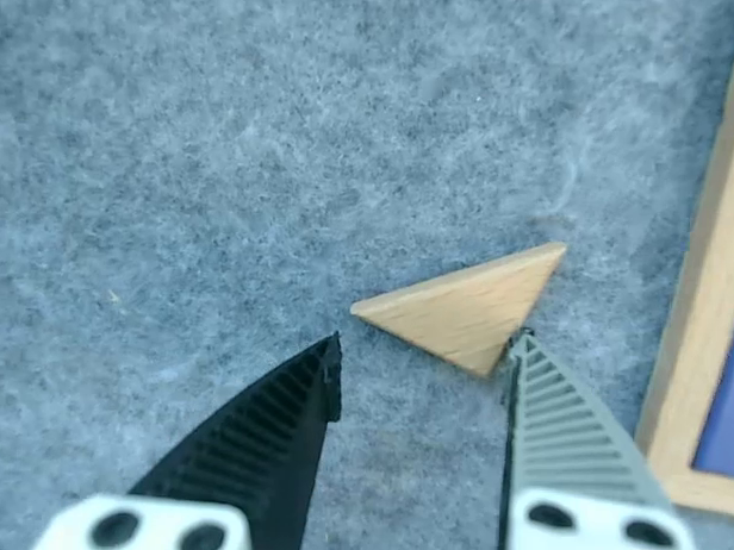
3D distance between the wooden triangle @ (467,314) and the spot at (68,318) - 10.0cm.
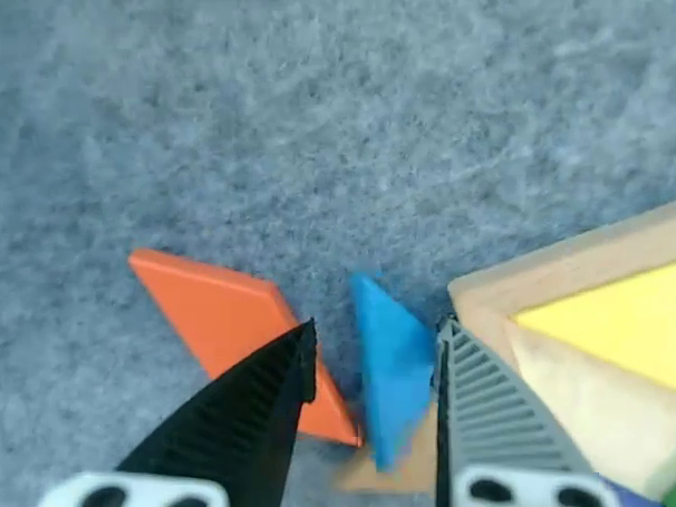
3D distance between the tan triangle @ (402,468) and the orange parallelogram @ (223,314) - 6.2cm.
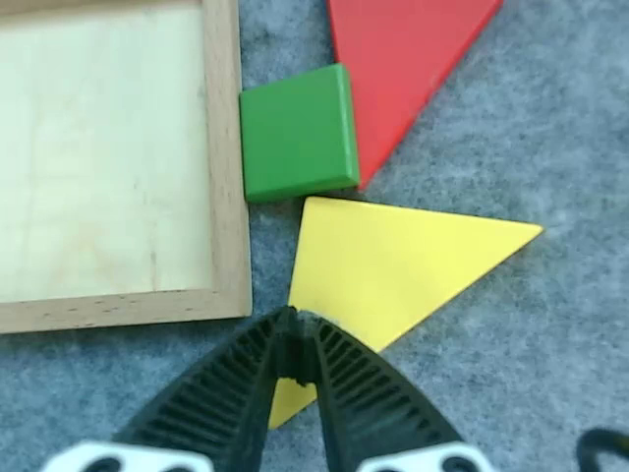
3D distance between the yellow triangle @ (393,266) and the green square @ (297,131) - 4.9cm.
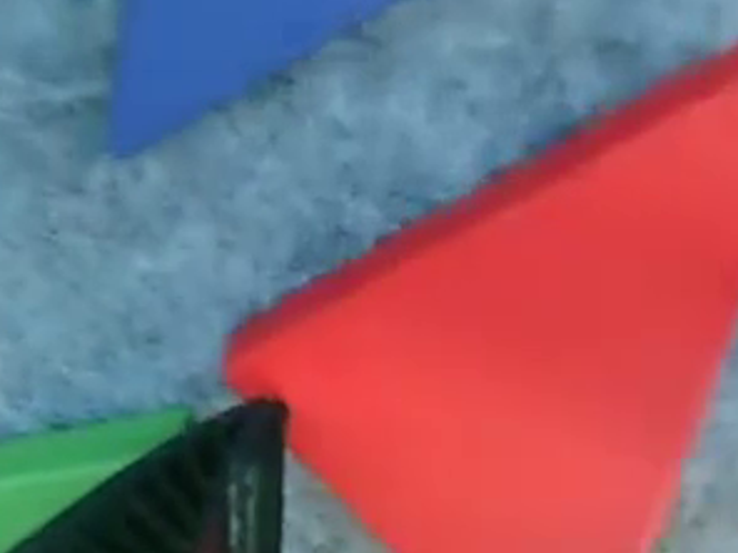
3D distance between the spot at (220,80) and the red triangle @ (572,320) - 4.0cm.
